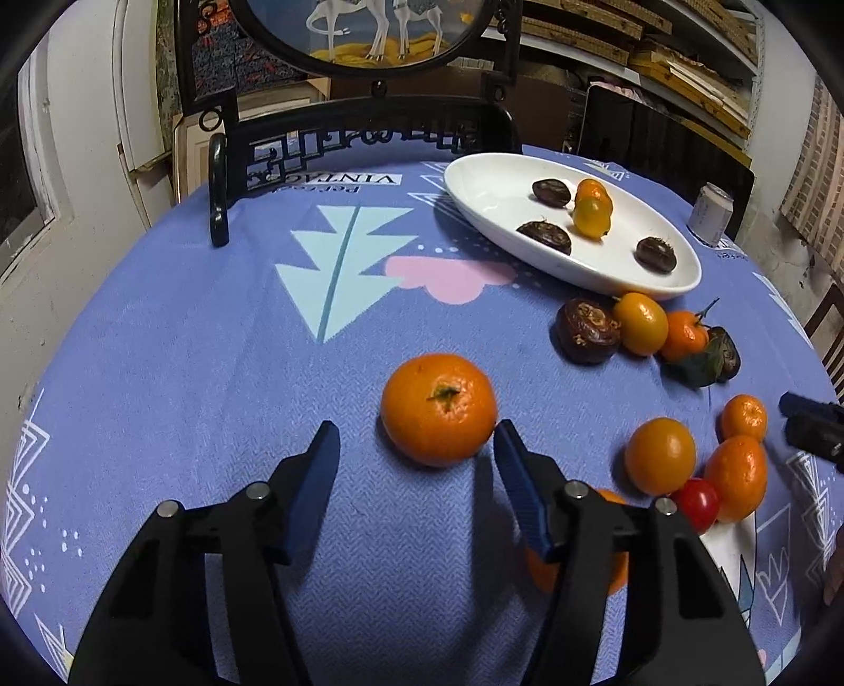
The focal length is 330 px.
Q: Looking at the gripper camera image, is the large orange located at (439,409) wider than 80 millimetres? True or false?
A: False.
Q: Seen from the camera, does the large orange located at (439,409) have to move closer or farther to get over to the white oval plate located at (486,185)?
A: Farther.
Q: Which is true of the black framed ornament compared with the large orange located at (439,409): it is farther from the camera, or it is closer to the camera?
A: Farther.
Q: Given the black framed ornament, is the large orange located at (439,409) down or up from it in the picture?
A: Down.
